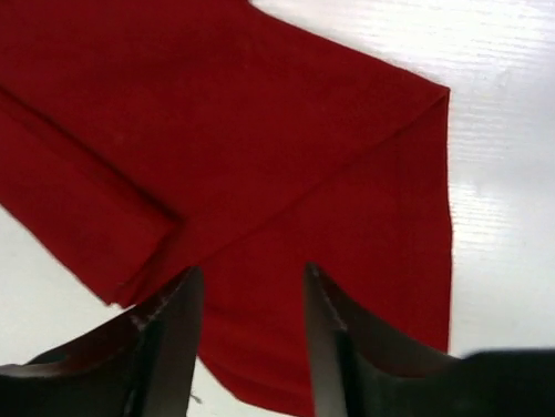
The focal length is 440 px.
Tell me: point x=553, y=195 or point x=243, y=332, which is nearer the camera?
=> Point x=553, y=195 is closer to the camera.
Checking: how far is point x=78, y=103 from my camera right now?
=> Depth: 224 millimeters.
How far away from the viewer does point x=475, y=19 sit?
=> Roughly 204 millimeters from the viewpoint.
